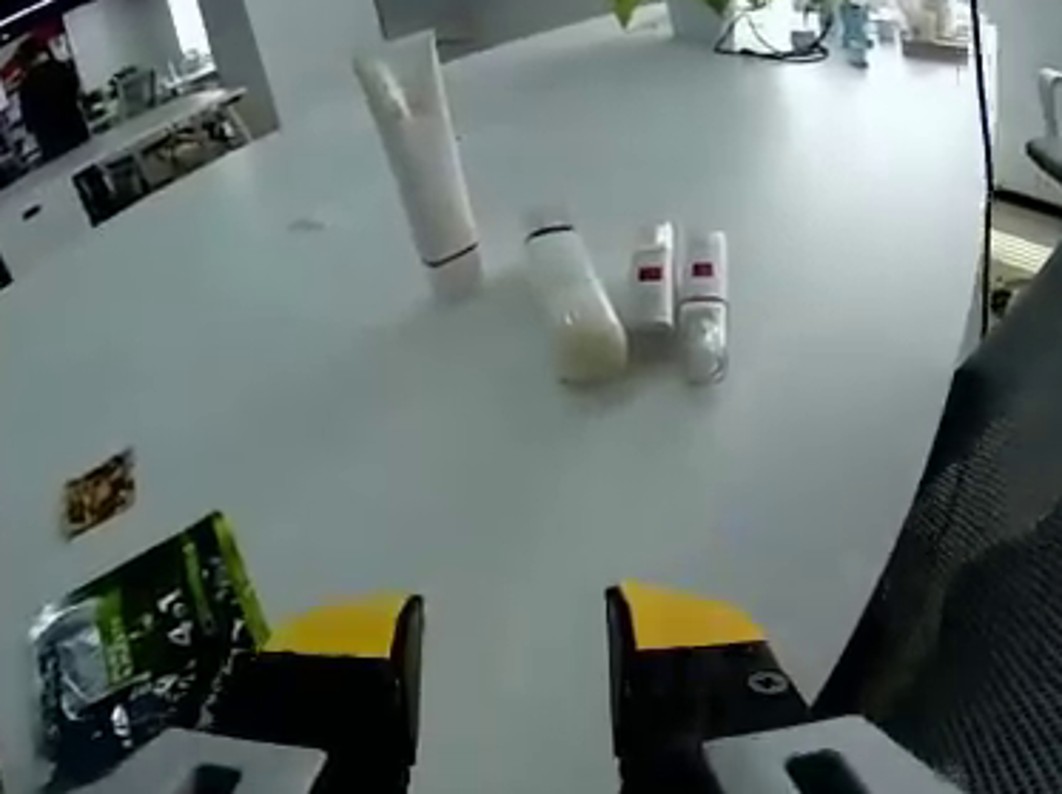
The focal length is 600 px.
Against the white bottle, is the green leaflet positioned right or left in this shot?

left

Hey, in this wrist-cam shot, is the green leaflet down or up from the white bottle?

down

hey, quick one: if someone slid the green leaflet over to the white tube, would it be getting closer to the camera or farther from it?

farther

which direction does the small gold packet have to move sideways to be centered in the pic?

right

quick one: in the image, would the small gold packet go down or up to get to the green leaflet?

down

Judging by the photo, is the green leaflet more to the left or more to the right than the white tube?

left

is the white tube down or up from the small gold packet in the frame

up

